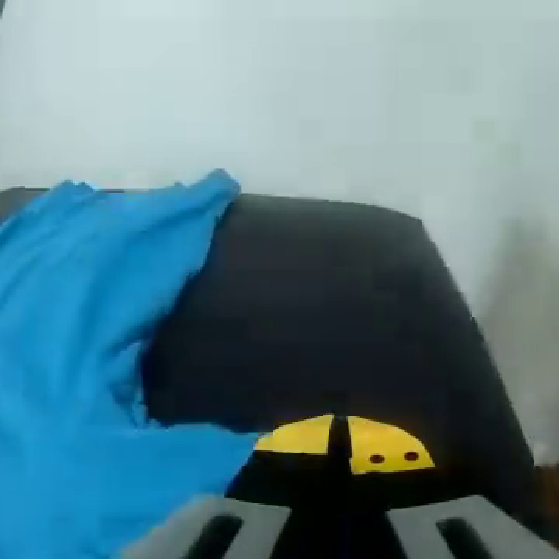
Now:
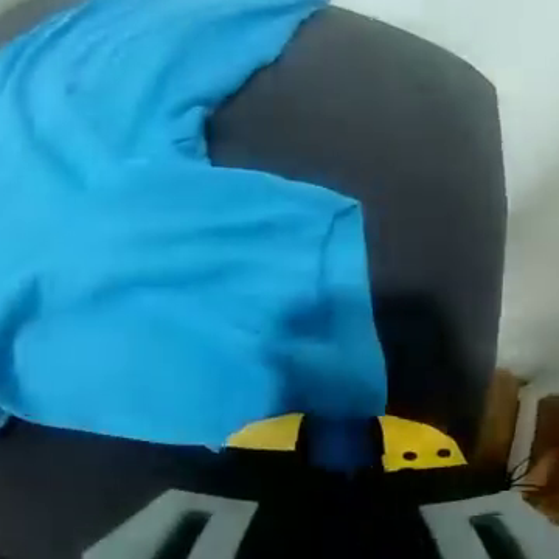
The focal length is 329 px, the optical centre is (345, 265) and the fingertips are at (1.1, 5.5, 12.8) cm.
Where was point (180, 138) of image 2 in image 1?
[118, 382]
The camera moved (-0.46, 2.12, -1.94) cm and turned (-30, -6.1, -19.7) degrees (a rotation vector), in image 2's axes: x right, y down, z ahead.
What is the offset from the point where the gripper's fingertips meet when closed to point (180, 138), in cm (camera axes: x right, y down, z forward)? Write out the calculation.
Match in image 1: (118, 382)
Lens distortion: too large to triangulate
Estimated depth ≈ 15.7 cm
Right of the camera ≈ -9.1 cm
Down from the camera ≈ -7.1 cm
From the fingertips = (right, down, depth) - fingertips = (-9.1, -7.1, 15.7) - (1.1, 5.5, 12.8) = (-10.2, -12.6, 2.9) cm
Would the fingertips close on that exact spot? no
